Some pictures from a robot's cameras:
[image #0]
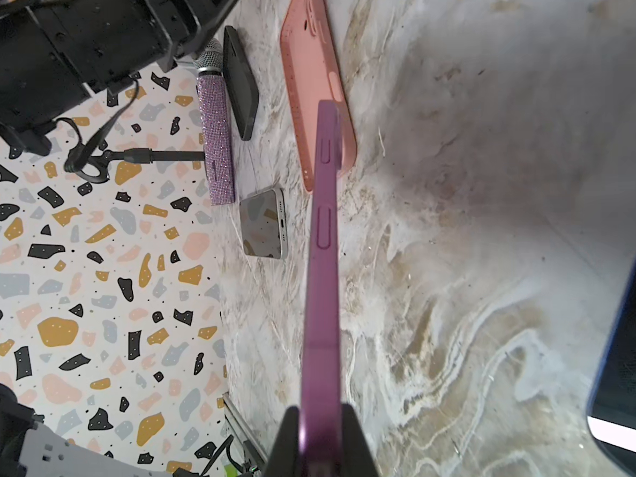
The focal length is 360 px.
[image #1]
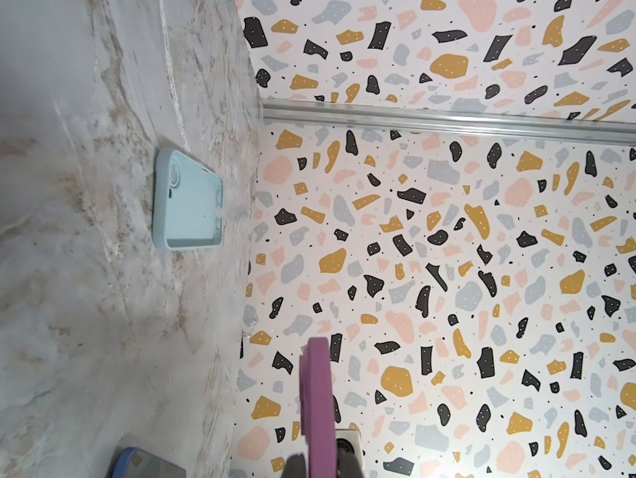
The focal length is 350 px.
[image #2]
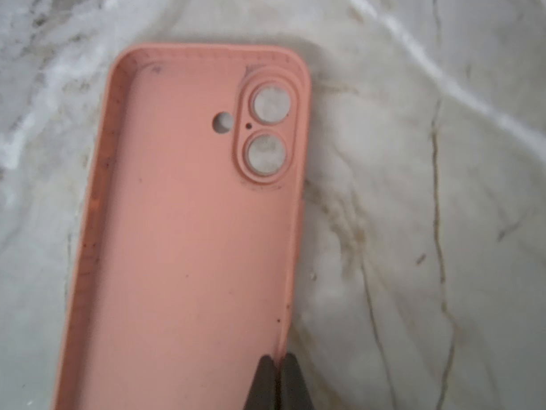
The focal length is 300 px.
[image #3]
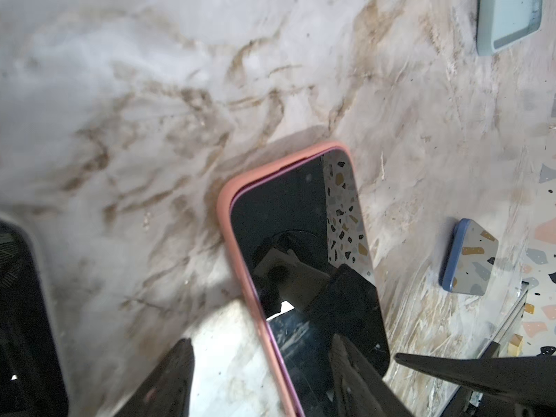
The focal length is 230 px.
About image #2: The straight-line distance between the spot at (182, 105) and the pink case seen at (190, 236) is 2 in.
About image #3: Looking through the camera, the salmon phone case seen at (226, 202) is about 4 in away.
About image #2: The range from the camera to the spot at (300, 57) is 4 in.
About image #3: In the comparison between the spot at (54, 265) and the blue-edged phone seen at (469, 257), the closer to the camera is the spot at (54, 265).
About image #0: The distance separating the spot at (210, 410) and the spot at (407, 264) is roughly 29 in.
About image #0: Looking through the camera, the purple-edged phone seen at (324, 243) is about 4 in away.
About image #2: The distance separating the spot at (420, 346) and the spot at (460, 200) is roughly 2 in.
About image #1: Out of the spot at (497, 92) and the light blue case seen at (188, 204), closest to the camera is the light blue case seen at (188, 204).
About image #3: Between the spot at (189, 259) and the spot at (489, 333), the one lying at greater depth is the spot at (489, 333).
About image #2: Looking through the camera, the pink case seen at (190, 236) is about 4 in away.
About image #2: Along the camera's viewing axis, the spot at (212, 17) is 5 in out.
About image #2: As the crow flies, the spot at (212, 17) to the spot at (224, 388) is 5 in.
